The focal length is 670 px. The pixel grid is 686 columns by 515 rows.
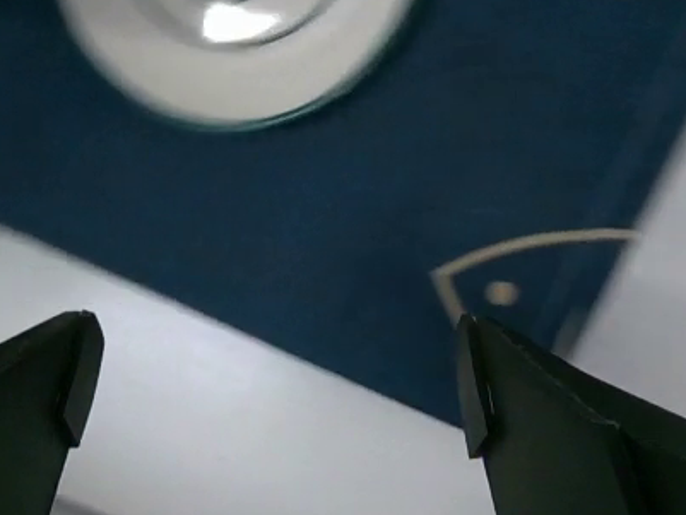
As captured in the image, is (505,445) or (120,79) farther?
(120,79)

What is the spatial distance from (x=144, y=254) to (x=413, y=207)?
0.138 m

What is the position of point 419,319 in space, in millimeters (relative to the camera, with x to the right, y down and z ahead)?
(37, 30, 328)

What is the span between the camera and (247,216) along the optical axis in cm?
33.0

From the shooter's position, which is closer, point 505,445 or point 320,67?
point 505,445

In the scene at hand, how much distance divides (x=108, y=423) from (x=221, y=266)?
0.115 meters

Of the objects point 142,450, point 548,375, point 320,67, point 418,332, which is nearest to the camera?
point 548,375

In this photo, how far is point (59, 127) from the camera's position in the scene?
0.333 meters

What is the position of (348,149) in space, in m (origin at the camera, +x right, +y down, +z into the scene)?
(0.002, -0.051, 0.318)

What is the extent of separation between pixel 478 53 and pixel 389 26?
0.137 feet

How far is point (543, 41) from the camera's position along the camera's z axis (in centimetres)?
29.8

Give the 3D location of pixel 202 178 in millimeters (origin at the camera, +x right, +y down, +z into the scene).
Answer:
(-70, -39, 329)

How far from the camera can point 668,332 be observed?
0.316 meters

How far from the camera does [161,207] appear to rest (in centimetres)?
33.4

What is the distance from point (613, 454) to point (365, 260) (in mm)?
246

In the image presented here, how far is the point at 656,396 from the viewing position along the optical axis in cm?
32.3

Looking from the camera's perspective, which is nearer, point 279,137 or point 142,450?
point 279,137

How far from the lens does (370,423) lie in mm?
344

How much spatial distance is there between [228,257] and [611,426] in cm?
26.5

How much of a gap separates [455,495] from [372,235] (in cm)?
14.0

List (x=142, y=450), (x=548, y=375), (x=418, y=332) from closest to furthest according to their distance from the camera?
(x=548, y=375) → (x=418, y=332) → (x=142, y=450)

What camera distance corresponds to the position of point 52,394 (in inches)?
4.98

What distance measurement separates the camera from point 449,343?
328 mm
